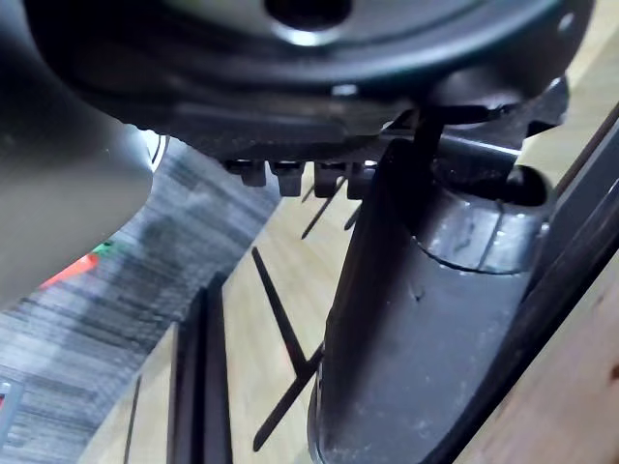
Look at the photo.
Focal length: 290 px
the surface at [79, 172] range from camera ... 0.145m.
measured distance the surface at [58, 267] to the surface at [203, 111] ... 0.184m.
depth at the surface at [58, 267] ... 0.169m.
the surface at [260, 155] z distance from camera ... 0.080m.
